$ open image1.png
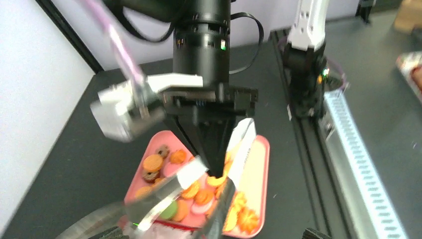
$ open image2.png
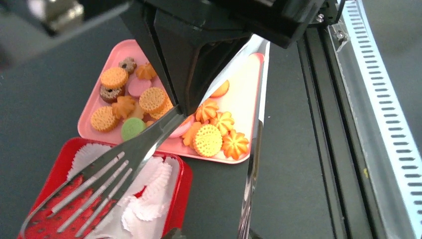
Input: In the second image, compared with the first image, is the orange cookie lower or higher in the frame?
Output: higher
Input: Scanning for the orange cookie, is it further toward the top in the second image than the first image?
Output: yes
